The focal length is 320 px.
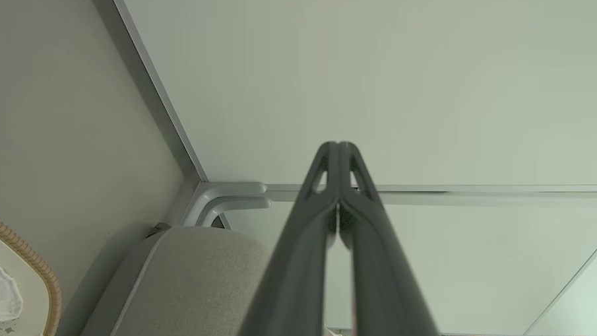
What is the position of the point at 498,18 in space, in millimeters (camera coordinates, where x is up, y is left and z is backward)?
(278, -369, -543)

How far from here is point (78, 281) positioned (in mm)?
638

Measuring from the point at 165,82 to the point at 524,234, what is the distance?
3.526 ft

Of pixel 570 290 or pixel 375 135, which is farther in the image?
pixel 570 290

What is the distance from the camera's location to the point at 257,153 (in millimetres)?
845

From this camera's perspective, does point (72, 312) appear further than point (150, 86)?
No

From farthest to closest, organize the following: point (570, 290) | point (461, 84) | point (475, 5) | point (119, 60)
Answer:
point (570, 290) > point (119, 60) > point (461, 84) > point (475, 5)

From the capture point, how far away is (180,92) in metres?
0.740

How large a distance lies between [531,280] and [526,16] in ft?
3.151

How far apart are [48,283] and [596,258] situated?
1386 mm

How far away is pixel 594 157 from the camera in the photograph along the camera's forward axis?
0.710m

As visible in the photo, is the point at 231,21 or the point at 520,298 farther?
the point at 520,298

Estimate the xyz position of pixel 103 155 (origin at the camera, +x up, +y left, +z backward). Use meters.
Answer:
(0.027, 0.413, -0.710)

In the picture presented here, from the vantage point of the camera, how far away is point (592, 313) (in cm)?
117.2

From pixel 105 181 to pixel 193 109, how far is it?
0.794 ft

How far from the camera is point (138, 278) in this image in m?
0.656

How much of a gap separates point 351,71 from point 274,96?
0.590 ft

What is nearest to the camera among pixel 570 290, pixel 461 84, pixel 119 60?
pixel 461 84

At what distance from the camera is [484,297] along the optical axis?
1170 mm

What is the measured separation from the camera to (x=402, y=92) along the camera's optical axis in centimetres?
67.7

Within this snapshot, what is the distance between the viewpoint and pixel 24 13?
21.35 inches

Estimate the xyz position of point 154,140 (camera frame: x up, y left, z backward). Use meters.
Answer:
(0.074, 0.379, -0.878)

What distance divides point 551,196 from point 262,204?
80.1 cm
